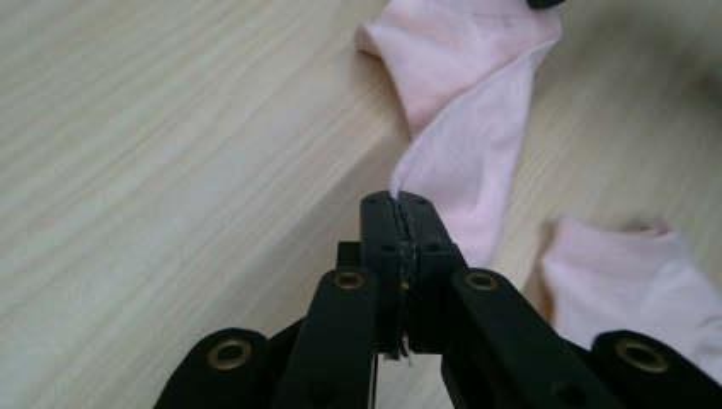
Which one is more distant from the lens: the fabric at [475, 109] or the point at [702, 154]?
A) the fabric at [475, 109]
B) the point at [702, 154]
B
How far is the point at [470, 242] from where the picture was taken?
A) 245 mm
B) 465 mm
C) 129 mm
C
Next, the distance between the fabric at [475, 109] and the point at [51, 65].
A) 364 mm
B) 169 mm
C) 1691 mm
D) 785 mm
B
